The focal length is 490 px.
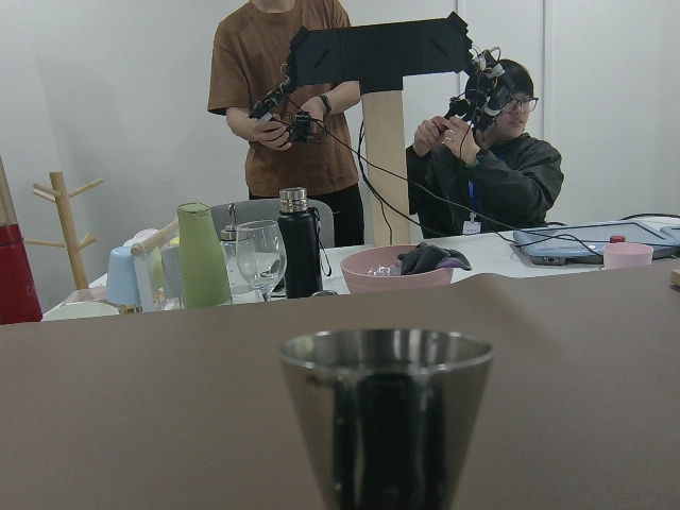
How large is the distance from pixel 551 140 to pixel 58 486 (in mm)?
2700

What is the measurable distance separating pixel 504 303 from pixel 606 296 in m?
0.119

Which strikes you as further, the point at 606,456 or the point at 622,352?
the point at 622,352

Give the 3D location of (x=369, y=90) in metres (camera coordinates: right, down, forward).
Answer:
(0.069, -0.402, 1.190)

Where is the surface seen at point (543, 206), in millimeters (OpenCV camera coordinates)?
(608, -154, 1481)

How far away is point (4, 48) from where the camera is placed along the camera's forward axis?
2290 mm

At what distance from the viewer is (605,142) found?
2601mm

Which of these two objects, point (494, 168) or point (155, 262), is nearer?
point (155, 262)

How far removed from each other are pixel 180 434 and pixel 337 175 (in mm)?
1333

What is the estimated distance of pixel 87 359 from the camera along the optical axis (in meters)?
0.550

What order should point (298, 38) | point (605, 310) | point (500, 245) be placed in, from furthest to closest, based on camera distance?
point (500, 245) > point (298, 38) > point (605, 310)

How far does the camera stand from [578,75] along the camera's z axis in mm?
2505

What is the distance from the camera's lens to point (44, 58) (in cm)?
232.3

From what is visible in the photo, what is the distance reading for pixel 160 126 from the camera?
246.2 centimetres

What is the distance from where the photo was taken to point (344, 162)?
5.465 ft

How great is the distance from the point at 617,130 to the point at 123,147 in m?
2.546

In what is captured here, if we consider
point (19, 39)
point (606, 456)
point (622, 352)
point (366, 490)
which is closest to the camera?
point (366, 490)

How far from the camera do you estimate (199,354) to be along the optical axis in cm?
53.6

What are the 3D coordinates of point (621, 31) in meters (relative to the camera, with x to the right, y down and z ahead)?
(1.406, -1.136, 2.463)

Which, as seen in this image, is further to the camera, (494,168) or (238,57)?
(238,57)

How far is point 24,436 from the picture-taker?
413 millimetres

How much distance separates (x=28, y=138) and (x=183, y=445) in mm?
2577

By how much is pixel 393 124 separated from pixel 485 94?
0.270 m
